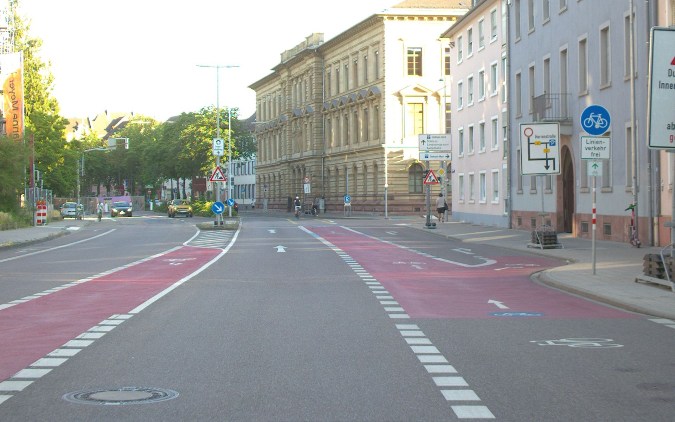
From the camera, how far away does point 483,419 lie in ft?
26.9

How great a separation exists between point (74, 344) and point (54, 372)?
1905 mm

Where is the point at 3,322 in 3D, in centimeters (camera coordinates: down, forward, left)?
(144, 1517, 418)

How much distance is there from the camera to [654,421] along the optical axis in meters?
8.28

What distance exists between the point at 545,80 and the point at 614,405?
44047mm

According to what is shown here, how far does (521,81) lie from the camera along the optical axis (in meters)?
55.9

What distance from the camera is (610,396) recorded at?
9.23m

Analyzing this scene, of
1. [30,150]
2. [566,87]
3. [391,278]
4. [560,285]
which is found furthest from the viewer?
[30,150]

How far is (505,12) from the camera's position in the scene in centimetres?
6024

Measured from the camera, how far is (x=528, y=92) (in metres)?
54.6

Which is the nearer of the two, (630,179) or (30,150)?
(630,179)

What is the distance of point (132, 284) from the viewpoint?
70.2 feet

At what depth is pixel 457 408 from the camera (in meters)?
8.68

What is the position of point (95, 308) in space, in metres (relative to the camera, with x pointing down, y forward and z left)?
(1.39, 16.54, 3.30)

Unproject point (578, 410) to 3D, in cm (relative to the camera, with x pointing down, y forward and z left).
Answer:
(145, 867, -175)

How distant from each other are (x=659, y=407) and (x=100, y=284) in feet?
47.8

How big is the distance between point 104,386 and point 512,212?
49.9m

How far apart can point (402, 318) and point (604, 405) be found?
6483 mm

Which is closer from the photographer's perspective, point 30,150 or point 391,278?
point 391,278

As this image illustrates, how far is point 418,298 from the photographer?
722 inches

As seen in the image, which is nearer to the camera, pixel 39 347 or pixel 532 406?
pixel 532 406

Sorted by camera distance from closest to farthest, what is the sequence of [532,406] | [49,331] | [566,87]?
[532,406] → [49,331] → [566,87]

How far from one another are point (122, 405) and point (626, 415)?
3618 mm
